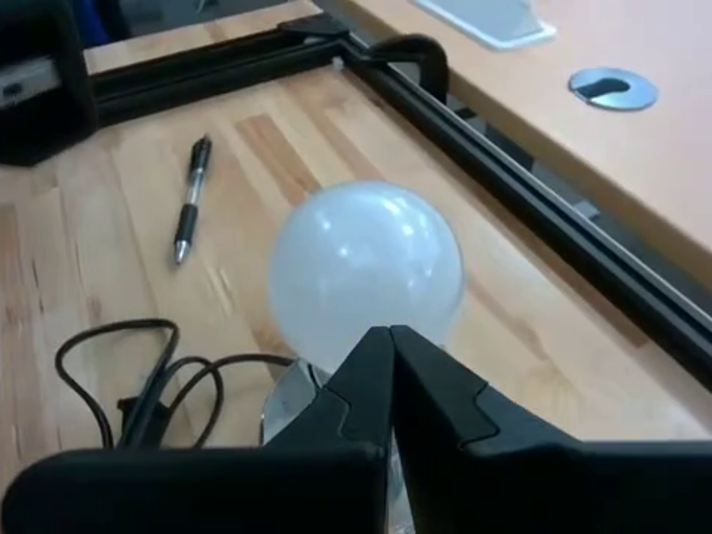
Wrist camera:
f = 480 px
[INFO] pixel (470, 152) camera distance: 36.5 cm.
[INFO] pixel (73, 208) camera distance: 36.7 cm.
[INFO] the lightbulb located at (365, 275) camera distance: 11.7 cm.
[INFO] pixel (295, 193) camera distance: 36.7 cm.
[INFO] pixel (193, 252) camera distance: 33.0 cm.
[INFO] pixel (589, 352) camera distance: 26.5 cm.
